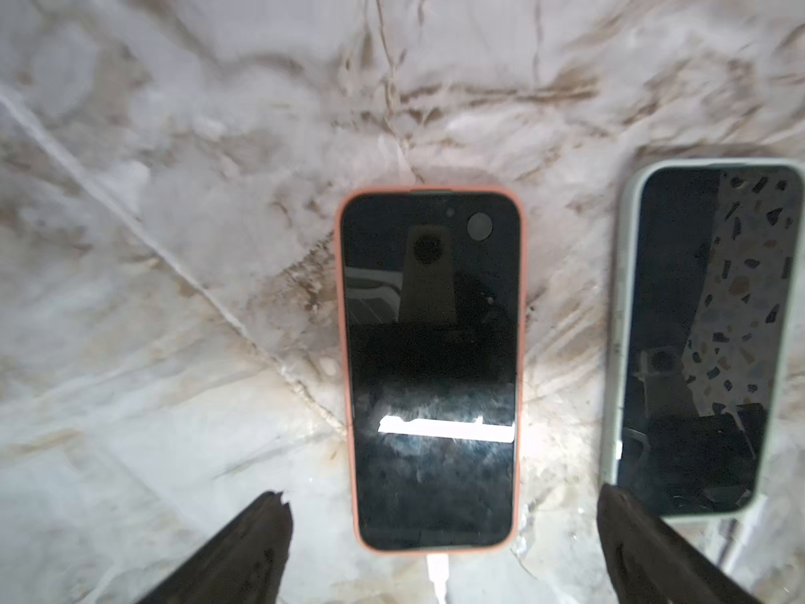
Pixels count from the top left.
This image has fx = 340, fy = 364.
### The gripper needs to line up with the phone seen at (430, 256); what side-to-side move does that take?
left 0.005 m

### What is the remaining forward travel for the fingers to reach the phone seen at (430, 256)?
0.063 m

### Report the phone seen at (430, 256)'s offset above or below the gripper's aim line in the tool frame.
up 0.048 m

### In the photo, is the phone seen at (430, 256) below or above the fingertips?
above

